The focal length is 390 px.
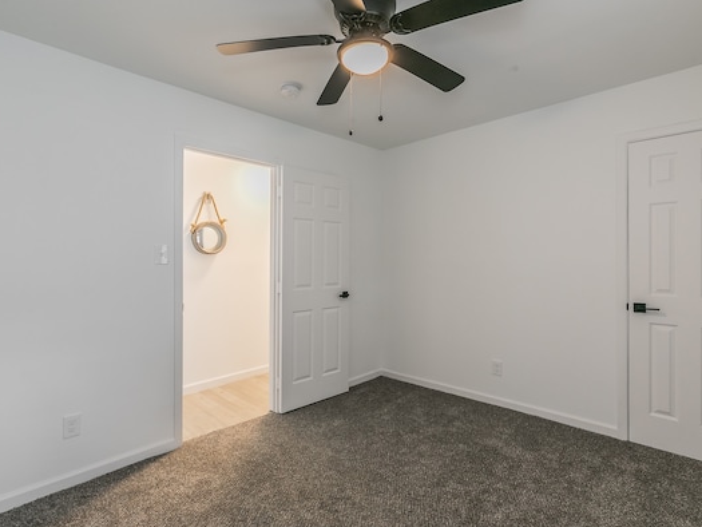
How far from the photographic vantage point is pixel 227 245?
4159 millimetres

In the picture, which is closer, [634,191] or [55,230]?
[55,230]

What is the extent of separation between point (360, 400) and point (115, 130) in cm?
279

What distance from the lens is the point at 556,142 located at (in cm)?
303

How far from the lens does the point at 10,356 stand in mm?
2016

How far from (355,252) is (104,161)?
229 cm

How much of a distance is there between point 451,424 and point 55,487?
2.54 metres

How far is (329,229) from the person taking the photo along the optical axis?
142 inches

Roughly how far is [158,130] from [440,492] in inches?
110

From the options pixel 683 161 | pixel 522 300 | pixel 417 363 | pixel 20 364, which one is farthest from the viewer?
pixel 417 363

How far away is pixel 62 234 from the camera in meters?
2.18

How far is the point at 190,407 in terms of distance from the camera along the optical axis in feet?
11.3

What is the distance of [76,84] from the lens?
87.6 inches

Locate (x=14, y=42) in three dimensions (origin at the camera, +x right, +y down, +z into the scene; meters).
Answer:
(-1.77, -1.16, 2.03)

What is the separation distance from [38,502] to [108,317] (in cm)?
100

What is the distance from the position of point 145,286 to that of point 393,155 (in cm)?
273

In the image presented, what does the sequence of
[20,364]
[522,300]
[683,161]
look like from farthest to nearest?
[522,300] → [683,161] → [20,364]

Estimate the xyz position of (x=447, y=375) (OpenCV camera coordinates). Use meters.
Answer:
(0.91, 1.06, 3.71)

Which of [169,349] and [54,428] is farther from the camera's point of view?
[169,349]

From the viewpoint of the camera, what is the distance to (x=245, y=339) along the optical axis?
429 centimetres

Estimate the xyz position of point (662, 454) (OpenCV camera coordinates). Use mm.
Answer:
(2002, 1225, 2539)

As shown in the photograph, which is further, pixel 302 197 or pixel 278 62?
pixel 302 197

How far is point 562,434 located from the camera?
9.26 ft
